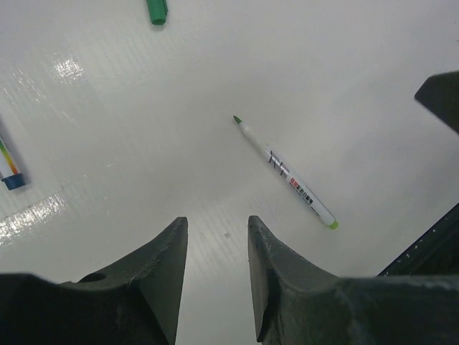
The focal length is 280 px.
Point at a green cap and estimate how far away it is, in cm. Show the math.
Pixel: (161, 12)
Opposite edges: (149, 12), (167, 12)
Apparent span = 167 − 149 = 18 px
Real span ≈ 1.2 cm
Depth = focal length × real span / apparent span = 280 × 1.2 / 18 = 18.7 cm
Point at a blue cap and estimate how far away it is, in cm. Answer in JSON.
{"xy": [15, 181], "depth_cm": 16.4}
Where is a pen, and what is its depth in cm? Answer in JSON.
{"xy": [292, 179], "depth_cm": 23.5}
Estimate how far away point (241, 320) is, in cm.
22.7
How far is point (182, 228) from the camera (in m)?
0.13
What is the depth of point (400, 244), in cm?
29.3
